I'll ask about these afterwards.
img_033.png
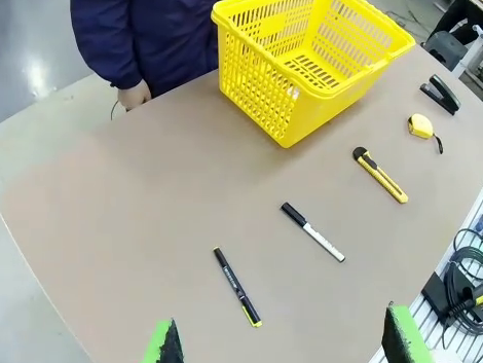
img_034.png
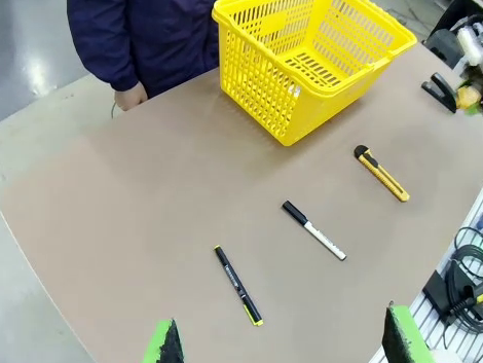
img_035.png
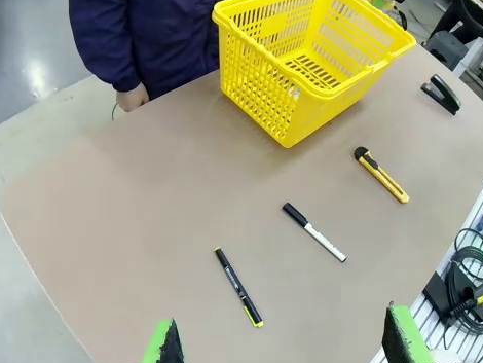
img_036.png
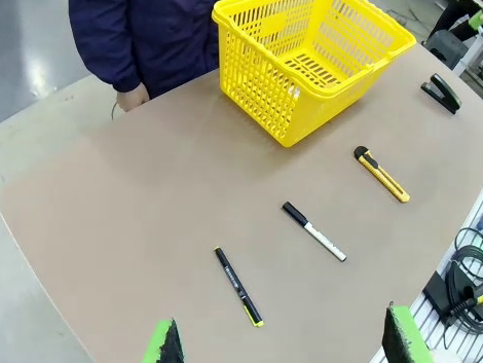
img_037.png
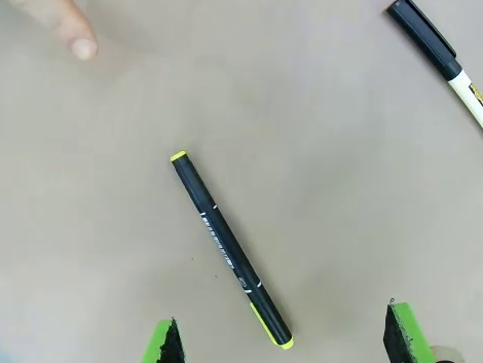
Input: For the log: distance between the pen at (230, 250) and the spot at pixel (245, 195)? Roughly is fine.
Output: 3 cm
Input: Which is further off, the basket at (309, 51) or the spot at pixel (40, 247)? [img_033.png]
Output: the basket at (309, 51)
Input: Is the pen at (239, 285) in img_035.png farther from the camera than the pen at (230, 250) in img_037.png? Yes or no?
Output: yes
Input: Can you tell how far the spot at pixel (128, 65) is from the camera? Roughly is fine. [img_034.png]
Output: 80 cm
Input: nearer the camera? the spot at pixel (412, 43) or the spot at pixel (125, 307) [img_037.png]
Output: the spot at pixel (412, 43)
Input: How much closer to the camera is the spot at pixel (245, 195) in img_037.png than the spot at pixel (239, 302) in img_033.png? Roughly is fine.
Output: 32 cm
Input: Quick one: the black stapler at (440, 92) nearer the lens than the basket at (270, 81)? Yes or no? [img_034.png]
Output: no
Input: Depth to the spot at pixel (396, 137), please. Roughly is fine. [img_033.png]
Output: 78 cm
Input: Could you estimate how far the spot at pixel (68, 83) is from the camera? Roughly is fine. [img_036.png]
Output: 184 cm
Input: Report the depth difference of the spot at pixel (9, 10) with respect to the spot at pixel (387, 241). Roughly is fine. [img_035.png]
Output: 149 cm
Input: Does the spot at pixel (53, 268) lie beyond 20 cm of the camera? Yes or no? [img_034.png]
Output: yes
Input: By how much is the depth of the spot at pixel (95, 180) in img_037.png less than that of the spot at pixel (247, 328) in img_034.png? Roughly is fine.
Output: 29 cm
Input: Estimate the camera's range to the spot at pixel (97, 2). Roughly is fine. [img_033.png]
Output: 63 cm
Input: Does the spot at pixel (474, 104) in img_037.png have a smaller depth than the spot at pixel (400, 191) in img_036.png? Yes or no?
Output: yes
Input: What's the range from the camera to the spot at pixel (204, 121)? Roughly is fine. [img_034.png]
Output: 68 cm
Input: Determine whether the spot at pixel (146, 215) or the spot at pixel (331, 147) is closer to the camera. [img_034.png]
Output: the spot at pixel (146, 215)
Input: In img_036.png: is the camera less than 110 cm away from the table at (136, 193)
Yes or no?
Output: yes
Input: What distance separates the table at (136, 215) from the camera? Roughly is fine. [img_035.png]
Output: 56 cm
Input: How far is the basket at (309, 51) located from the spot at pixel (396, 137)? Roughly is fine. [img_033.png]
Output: 29 cm
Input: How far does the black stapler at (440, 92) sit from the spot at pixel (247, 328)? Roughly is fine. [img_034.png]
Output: 80 cm
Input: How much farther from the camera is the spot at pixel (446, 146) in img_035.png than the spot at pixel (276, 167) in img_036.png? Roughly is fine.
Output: 15 cm
